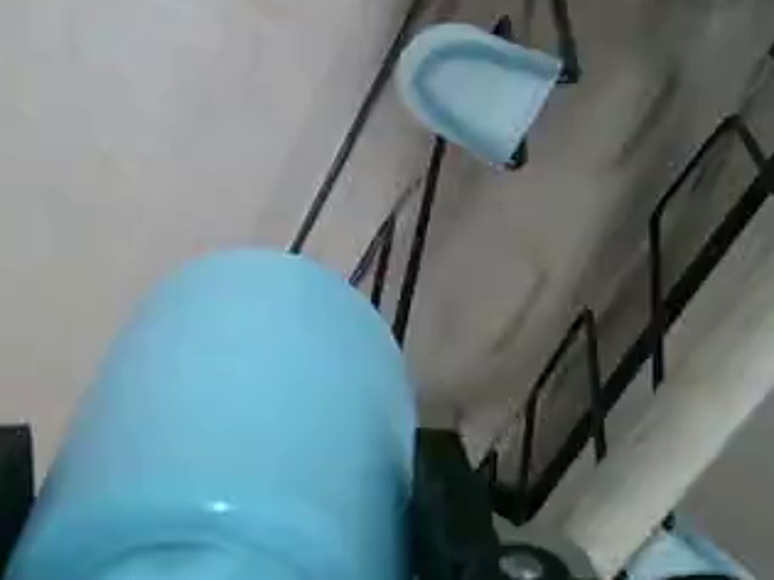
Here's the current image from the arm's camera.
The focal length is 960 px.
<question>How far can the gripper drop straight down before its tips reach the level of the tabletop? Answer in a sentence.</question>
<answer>The tool tip's height over the tabletop is 191 mm.</answer>
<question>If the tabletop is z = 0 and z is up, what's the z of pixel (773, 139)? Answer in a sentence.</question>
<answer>Measured up from the tabletop, pixel (773, 139) is at 0 mm.</answer>
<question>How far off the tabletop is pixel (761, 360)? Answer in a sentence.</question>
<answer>Relative to the tabletop, the height of pixel (761, 360) is 181 mm.</answer>
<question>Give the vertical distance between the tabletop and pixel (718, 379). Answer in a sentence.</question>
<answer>Relative to the tabletop, the height of pixel (718, 379) is 179 mm.</answer>
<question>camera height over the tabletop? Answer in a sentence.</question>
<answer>The lens's height over the tabletop is 315 mm.</answer>
